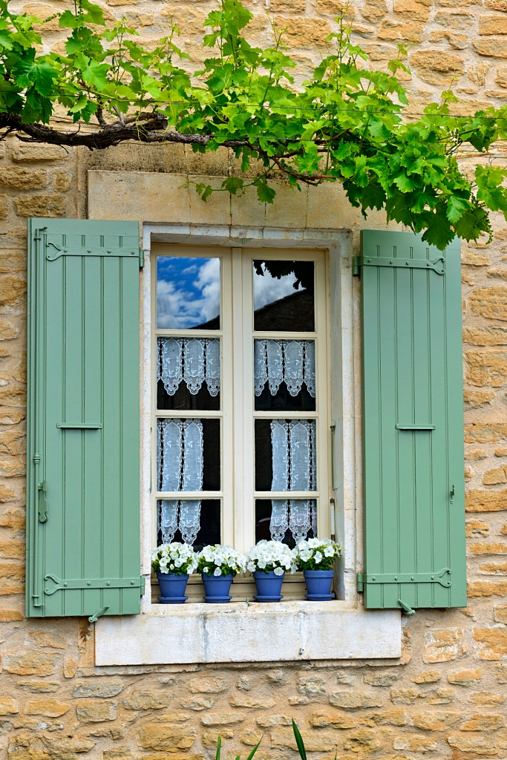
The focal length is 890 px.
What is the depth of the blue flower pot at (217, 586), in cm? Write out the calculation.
Edges: (201, 577), (233, 577)
True size ≈ 13.7 cm
Apparent size = 233 - 201 = 32 px
Depth = focal length · true size / apparent size = 890 · 13.7 / 32 = 381.0 cm
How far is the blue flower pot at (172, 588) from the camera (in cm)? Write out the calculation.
Edges: (155, 574), (189, 574)
True size ≈ 14.4 cm
Apparent size = 189 - 155 = 34 px
Depth = focal length · true size / apparent size = 890 · 14.4 / 34 = 376.9 cm
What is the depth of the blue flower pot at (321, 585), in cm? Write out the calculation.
Edges: (303, 574), (334, 574)
True size ≈ 13.5 cm
Apparent size = 334 - 303 = 31 px
Depth = focal length · true size / apparent size = 890 · 13.5 / 31 = 387.6 cm
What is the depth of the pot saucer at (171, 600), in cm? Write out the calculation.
Edges: (157, 599), (188, 598)
True size ≈ 13.3 cm
Apparent size = √((188 - 157)² + (599 - 598)²) = 31 px
Depth = focal length · true size / apparent size = 890 · 13.3 / 31 = 381.8 cm
